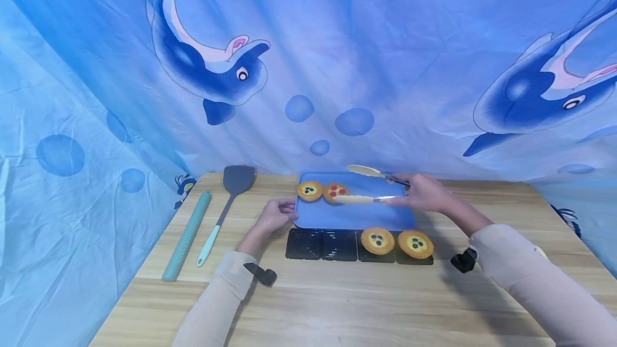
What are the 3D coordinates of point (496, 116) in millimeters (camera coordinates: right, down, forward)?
(344, -119, 421)

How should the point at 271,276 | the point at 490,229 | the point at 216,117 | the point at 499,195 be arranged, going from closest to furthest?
the point at 490,229 < the point at 271,276 < the point at 216,117 < the point at 499,195

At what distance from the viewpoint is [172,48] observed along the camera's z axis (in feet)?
1.370

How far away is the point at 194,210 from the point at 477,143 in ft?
2.301

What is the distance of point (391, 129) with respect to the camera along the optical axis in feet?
1.686

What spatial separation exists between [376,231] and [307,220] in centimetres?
17.5

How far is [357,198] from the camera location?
51.3 centimetres

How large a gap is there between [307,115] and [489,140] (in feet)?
1.306

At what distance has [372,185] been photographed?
651mm

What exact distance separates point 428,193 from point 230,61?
0.470 m

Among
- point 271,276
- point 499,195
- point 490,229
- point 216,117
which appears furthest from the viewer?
point 499,195

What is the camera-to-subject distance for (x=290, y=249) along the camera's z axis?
0.523 metres

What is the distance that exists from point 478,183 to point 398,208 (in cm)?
26.7

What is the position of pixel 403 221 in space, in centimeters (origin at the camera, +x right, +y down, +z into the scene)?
(23.0, 13.8, 57.2)

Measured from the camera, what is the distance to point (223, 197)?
645mm

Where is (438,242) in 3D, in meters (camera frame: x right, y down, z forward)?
(0.302, 0.187, 0.540)

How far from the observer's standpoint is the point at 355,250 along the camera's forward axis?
0.515 m

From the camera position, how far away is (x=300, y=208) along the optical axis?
604 mm

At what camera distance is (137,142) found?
0.519 m

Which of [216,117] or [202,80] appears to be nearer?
[202,80]

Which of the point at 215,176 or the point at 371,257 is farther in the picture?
the point at 215,176

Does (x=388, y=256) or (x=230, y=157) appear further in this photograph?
(x=230, y=157)

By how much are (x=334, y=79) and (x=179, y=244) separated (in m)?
0.527
